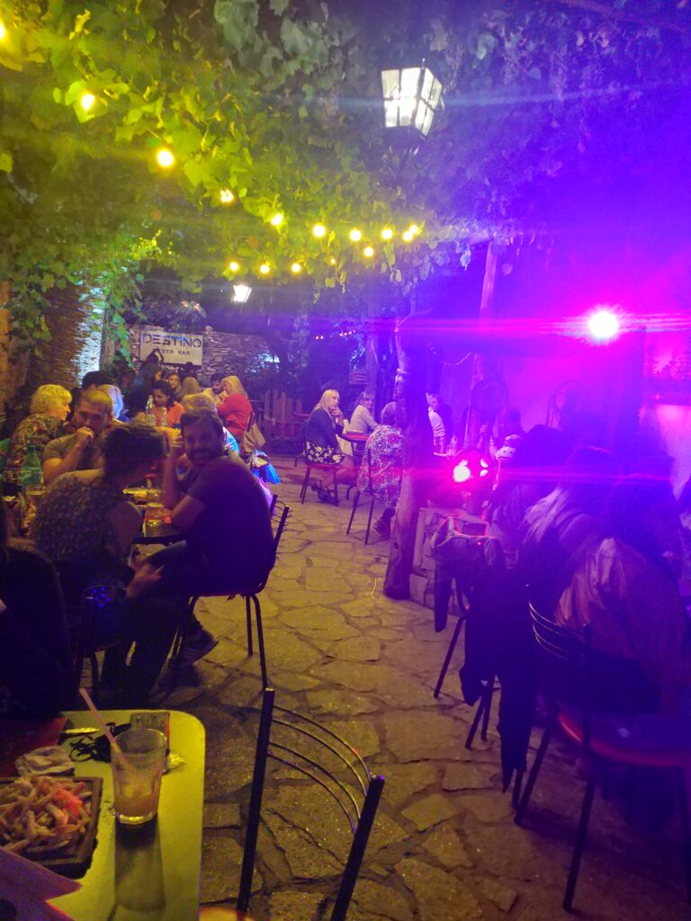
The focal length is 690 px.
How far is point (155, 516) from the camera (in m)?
3.02
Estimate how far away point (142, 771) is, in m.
1.05
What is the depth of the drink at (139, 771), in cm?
108.9
